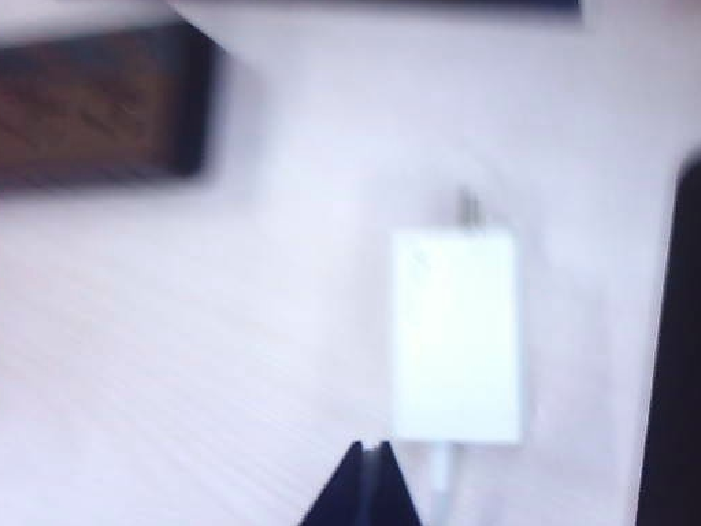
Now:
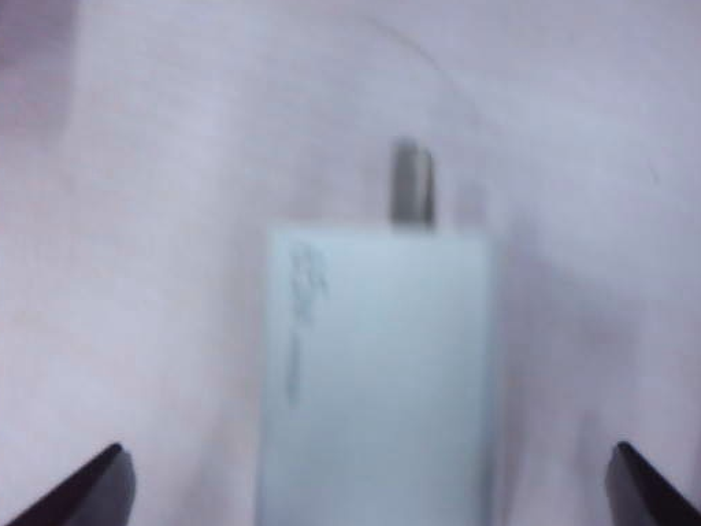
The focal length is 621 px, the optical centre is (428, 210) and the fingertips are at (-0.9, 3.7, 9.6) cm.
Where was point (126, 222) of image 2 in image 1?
[299, 254]
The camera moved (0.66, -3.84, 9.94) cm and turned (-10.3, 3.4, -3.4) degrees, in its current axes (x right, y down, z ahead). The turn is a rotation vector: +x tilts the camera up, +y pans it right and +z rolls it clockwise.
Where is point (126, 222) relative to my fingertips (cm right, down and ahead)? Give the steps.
In image 1: (299, 254)
Lens distortion: small
Without the rotation = (299, 254) rotated by (10.3, -3.4, 3.4) degrees = (260, 133)
Shift in x = 260 - 126 = 134 px
Pixels from centre = 260 - 428 = -168 px
Depth = (focal length · move right - pixels from centre · move ahead) / shift = (621 · 0.66 - (-168) · 9.94) / 134 = (409.86 - (-1669.92)) / 134 = 2079.78 / 134 = 15.5 cm
Right of the camera = (x - centre x) · depth / focal length = (126 - 428) · 15.5 / 621 = -7.5 cm
Down from the camera = (y - centre y) · depth / focal length = (222 - 210) · 15.5 / 621 = 0.3 cm
From the fingertips = (right, down, depth) - fingertips = (-7.5, 0.3, 15.5) - (-0.9, 3.7, 9.6) = (-6.6, -3.4, 5.9) cm
Would the fingertips close on that exact spot? no
